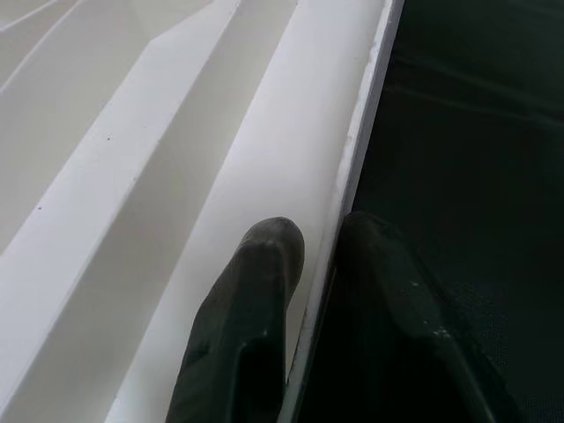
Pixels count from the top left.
Prompt: Depth of the surface at 299,117 from the viewer in metres? Round it. Digits only.
Response: 0.18

Prompt: Depth of the surface at 265,82 from the viewer in metres? Round it. Digits only.
Response: 0.19

Prompt: Depth of the surface at 257,228 from the viewer in metres? Round it. Digits only.
Response: 0.09

Prompt: Depth of the surface at 227,184 from the viewer in metres? Round it. Digits only.
Response: 0.17

Prompt: Depth of the surface at 362,214 from the viewer in metres? Round it. Digits only.
Response: 0.09

Prompt: Depth of the surface at 103,96 from the viewer in metres? Round it. Digits only.
Response: 0.22

